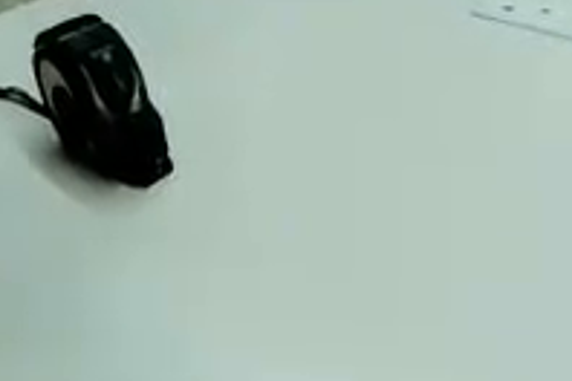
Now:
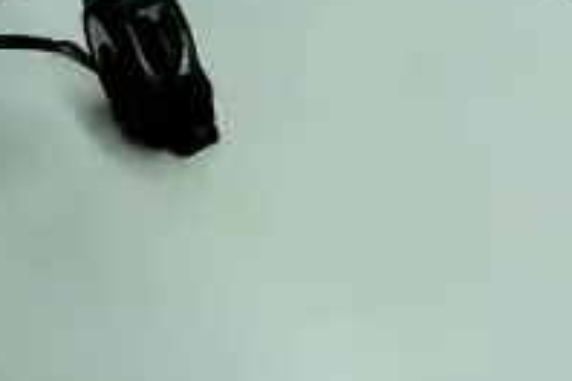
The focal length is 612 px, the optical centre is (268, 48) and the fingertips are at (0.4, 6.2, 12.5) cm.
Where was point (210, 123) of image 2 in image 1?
[164, 155]
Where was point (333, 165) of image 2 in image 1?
[285, 187]
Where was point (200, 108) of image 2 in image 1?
[154, 141]
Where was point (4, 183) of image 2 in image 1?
out of view
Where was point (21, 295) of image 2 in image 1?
[1, 329]
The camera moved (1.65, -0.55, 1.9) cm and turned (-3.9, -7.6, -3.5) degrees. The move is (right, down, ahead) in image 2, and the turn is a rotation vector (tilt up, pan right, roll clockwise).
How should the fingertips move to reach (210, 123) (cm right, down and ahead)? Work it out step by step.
Same point in image 1: (164, 155)
Lens distortion: small
With the camera's turn undone = (164, 155) rotated by (3.9, 7.6, 3.5) degrees = (242, 107)
Shift in x = 242 − 210 = 32 px
Pixels from centre = 242 − 268 = -26 px
Depth = (focal length × move right − pixels from centre × move ahead) ÷ shift = (612 × 1.65 − (-26) × 1.9) ÷ 32 = (1009.8 − (-49.4)) ÷ 32 = 1059.2 ÷ 32 = 33.1 cm
Right of the camera = (x − centre x) × depth ÷ focal length = (210 − 268) × 33.1 ÷ 612 = -3.1 cm
Down from the camera = (y − centre y) × depth ÷ focal length = (123 − 48) × 33.1 ÷ 612 = 4.1 cm
Offset = (right, down, depth) − fingertips = (-3.1, 4.1, 33.1) − (0.4, 6.2, 12.5) = (-3.5, -2.1, 20.6) cm
Between the fingers? no
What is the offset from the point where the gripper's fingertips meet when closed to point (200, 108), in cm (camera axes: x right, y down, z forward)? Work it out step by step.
Same point in image 1: (154, 141)
Lens distortion: small
With the camera's turn undone = (154, 141) rotated by (3.9, 7.6, 3.5) degrees = (233, 93)
Shift in x = 233 − 200 = 33 px
Pixels from centre = 233 − 268 = -35 px
Depth = (focal length × move right − pixels from centre × move ahead) ÷ shift = (612 × 1.65 − (-35) × 1.9) ÷ 33 = (1009.8 − (-66.5)) ÷ 33 = 1076.3 ÷ 33 = 32.6 cm
Right of the camera = (x − centre x) × depth ÷ focal length = (200 − 268) × 32.6 ÷ 612 = -3.6 cm
Down from the camera = (y − centre y) × depth ÷ focal length = (108 − 48) × 32.6 ÷ 612 = 3.2 cm
Offset = (right, down, depth) − fingertips = (-3.6, 3.2, 32.6) − (0.4, 6.2, 12.5) = (-4.0, -3.0, 20.1) cm
Between the fingers? no
